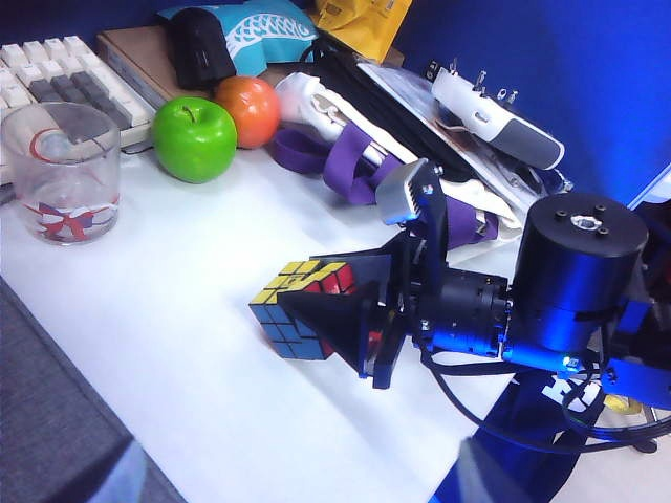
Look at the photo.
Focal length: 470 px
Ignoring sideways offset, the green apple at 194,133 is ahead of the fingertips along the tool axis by 37.7 centimeters.
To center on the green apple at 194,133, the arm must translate left.
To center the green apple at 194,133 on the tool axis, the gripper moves 13.4 centimeters left and 3.9 centimeters down.
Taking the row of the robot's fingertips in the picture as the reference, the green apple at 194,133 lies above it.
